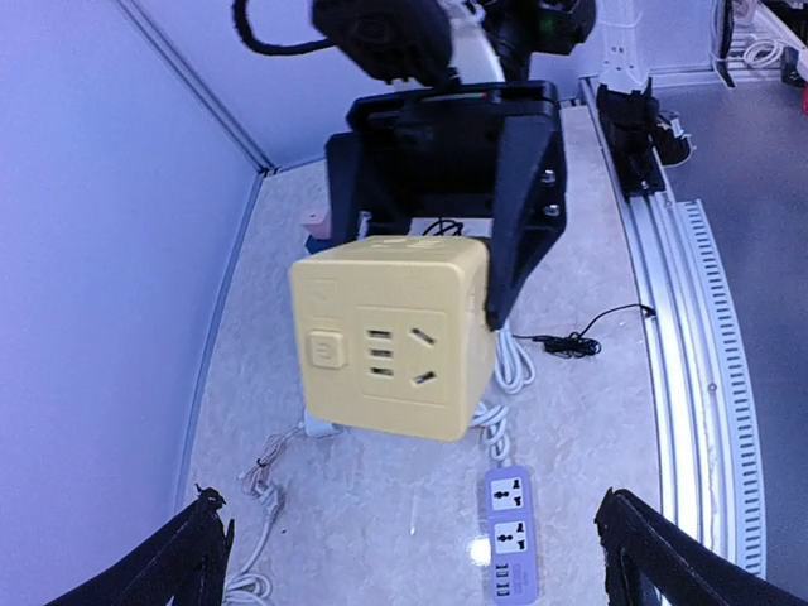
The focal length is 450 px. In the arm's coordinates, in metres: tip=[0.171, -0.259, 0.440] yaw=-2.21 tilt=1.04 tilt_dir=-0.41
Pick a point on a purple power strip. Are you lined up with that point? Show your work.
Purple power strip: pixel (509, 498)
Where the gripper would land if lowered vertically: (549, 531)
Error right in the image ≈ -0.039 m
Error up in the image ≈ 0.042 m
Image right, in the arm's axes = (cos(yaw), sin(yaw)) = (cos(-2.21), sin(-2.21)) = (-0.597, -0.803)
Image up, in the arm's axes = (-sin(yaw), cos(yaw)) = (0.803, -0.597)
Move = error right · image right + error up · image up = -0.039 · (-0.597, -0.803) + 0.042 · (0.803, -0.597) = (0.057, 0.006) m
New position = tip + move = (0.171, -0.259) + (0.057, 0.006) = (0.228, -0.253) m
Length of the move = √(0.057² + 0.006²) = 0.057 m
Lined up (within 0.02 m)? 0.057 ≥ 0.02, so no
